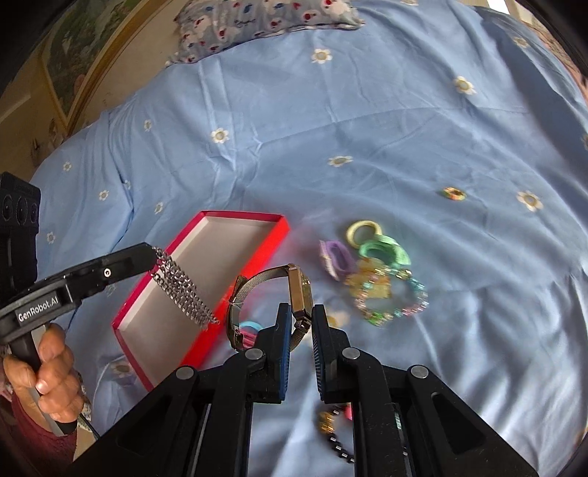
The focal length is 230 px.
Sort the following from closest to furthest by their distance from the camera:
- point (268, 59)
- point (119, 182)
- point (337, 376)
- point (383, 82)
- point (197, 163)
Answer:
point (337, 376) → point (383, 82) → point (268, 59) → point (197, 163) → point (119, 182)

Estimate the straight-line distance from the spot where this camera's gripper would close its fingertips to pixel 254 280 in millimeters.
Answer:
42

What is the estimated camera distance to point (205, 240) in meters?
0.388

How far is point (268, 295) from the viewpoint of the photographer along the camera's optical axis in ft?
0.832

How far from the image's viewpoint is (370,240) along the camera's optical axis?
0.234 metres

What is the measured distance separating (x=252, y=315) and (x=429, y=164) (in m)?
0.341

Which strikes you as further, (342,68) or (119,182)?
(119,182)

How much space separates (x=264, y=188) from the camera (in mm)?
416

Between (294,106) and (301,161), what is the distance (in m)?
0.154

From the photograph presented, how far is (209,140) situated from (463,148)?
58.2cm

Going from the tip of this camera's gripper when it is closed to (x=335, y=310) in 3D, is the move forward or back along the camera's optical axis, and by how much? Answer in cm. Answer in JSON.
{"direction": "forward", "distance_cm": 8.1}

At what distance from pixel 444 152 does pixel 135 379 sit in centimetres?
60.9

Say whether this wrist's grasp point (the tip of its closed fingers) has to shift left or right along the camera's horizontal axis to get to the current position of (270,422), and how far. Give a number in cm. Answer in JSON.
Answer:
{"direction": "left", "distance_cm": 2.4}

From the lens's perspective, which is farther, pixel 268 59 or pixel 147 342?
pixel 268 59

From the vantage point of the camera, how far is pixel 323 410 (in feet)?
0.470

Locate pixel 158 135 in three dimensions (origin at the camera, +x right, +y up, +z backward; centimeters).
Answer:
(-44.8, 37.5, -55.1)

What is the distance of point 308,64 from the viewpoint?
0.395 metres

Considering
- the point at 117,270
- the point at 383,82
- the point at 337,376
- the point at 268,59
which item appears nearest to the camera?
the point at 337,376

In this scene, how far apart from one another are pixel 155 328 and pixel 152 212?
0.516 meters

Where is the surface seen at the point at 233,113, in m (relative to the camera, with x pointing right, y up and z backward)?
(-0.167, 0.357, -0.488)

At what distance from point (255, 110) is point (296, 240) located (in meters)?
0.392

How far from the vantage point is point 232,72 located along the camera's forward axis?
1.435 ft

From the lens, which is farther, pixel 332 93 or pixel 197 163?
pixel 197 163

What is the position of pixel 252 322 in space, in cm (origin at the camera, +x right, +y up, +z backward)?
(-4.8, -7.3, -22.3)

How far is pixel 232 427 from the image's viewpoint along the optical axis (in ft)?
0.146

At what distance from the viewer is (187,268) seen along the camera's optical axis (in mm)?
349

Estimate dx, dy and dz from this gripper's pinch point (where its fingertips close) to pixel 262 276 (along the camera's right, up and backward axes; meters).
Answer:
(-0.026, 0.020, -0.022)
